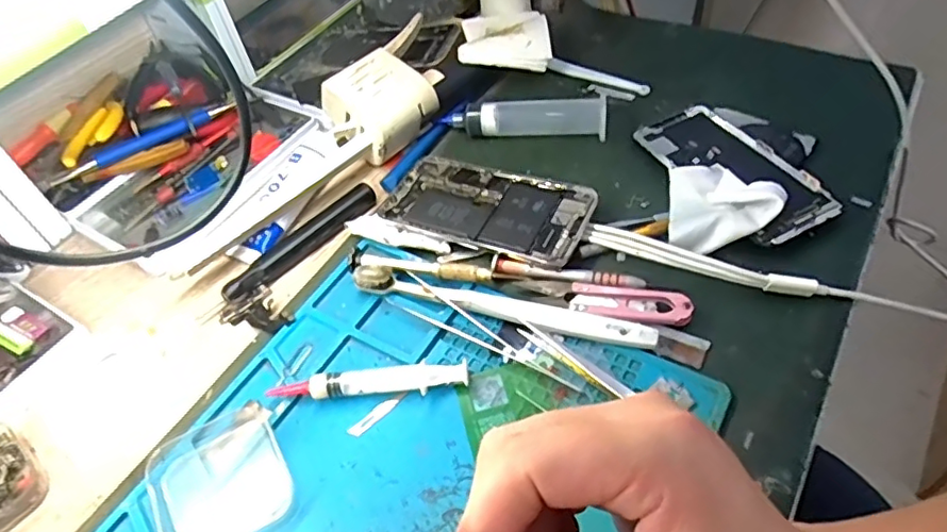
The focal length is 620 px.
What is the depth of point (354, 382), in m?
0.340
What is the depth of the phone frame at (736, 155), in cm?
42.7
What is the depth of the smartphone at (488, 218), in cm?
42.8
